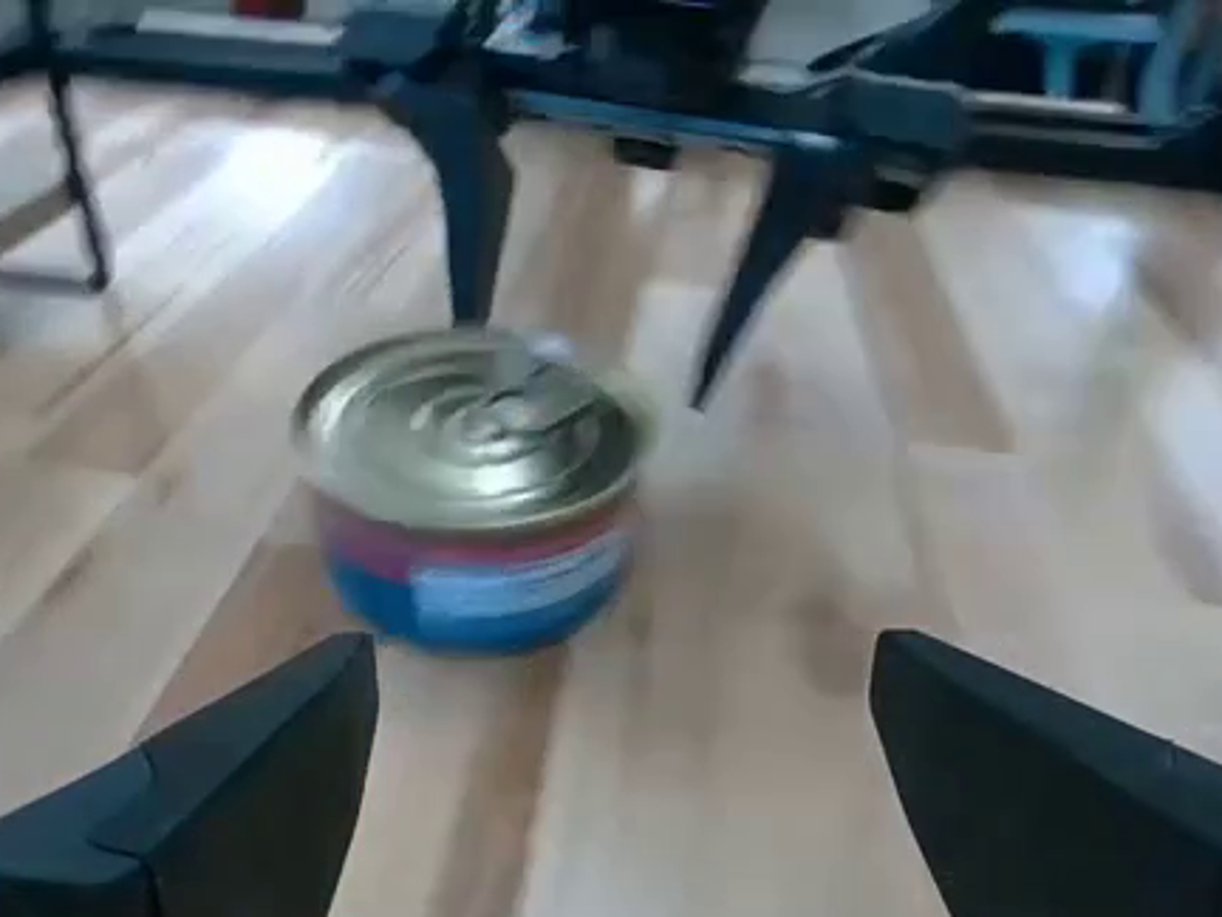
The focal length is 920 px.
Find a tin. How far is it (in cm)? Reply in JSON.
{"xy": [470, 510], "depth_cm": 19.2}
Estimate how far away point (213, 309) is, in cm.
34.3
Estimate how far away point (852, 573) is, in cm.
24.3
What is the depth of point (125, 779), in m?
0.07
